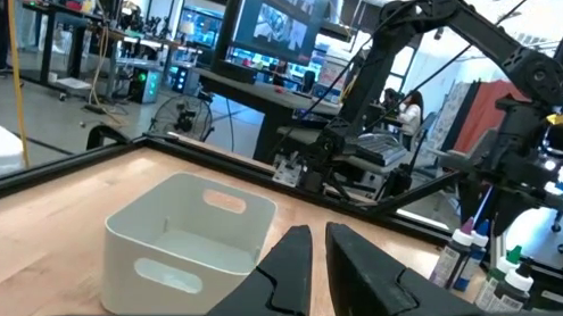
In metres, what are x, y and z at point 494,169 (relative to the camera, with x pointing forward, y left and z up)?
(0.551, -0.320, -0.018)

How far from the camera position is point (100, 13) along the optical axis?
3.938 meters

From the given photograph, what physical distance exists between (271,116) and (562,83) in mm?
805

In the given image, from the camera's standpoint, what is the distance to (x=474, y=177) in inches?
21.62

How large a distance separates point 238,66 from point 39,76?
389.7 cm

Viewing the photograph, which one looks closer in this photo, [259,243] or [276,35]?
[259,243]

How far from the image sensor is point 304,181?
782mm

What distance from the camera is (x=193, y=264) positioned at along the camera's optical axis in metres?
0.288

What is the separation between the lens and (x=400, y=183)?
2.853 feet

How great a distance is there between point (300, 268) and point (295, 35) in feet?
5.373

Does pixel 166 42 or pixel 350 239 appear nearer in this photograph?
pixel 350 239

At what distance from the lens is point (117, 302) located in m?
0.312

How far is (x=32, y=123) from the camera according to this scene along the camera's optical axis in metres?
3.106

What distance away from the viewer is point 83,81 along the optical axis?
14.523ft

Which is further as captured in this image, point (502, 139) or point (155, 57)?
point (155, 57)

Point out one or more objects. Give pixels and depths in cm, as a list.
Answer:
- tray (188, 243): 46.1 cm

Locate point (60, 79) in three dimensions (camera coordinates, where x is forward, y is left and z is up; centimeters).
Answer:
(424.4, 254.3, 91.1)

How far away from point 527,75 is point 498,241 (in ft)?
1.046
